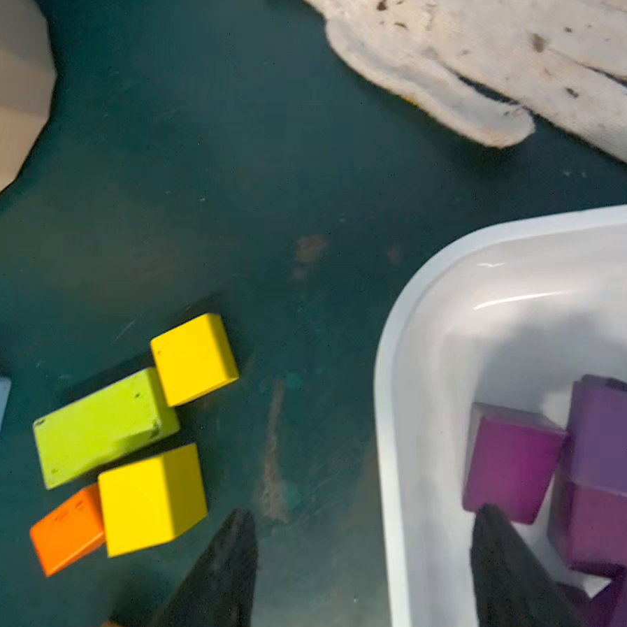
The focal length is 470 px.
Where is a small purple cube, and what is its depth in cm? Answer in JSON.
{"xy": [519, 442], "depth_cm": 16.4}
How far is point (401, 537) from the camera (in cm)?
14.0
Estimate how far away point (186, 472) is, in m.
0.204
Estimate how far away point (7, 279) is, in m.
0.249
